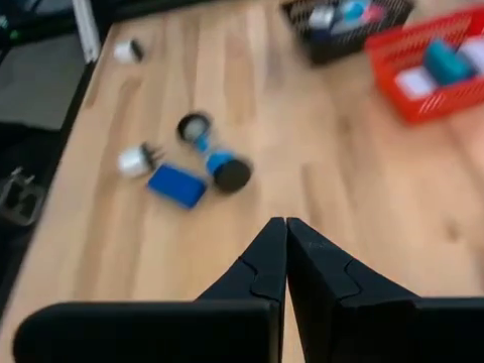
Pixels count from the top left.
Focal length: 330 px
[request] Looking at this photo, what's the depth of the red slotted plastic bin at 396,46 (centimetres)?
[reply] 38.8 centimetres
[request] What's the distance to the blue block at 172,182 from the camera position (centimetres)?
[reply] 36.9 centimetres
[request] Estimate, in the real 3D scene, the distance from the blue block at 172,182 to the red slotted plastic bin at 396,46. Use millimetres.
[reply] 306 millimetres
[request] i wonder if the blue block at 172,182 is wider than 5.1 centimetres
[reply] No
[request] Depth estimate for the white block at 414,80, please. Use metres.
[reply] 0.380 metres
